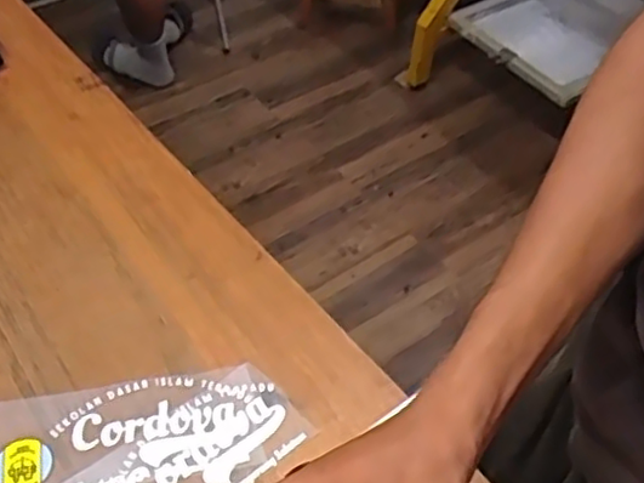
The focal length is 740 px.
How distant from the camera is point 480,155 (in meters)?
2.199

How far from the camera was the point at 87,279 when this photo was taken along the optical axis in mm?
813

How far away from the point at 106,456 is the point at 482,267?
1361mm

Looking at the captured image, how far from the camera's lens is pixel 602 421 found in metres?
0.481

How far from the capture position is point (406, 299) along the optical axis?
71.31 inches

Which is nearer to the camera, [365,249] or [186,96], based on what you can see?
[365,249]

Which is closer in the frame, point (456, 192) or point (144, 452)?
point (144, 452)

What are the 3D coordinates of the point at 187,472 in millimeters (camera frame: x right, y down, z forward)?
(-123, 213, 664)

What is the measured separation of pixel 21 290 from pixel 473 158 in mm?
1629

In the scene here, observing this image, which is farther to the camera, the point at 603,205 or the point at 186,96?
the point at 186,96

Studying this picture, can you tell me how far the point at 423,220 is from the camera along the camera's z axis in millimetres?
2013

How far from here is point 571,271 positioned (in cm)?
36.7

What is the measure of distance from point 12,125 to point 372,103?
4.822 feet

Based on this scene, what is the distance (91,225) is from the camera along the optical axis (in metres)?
0.861

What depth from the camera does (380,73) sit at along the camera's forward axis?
7.994ft

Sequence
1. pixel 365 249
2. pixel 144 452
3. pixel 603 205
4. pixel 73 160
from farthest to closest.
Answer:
pixel 365 249, pixel 73 160, pixel 144 452, pixel 603 205

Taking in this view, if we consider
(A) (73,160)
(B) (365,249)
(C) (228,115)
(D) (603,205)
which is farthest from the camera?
(C) (228,115)

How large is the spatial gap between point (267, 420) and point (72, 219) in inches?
13.69

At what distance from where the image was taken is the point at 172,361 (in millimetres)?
745

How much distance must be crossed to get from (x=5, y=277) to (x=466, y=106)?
181.5 cm

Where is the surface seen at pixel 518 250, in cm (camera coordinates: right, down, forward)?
(10.1, 0.5, 37.7)

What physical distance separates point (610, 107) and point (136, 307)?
1.785ft

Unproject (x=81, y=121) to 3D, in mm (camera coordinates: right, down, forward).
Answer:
(-317, -155, 999)
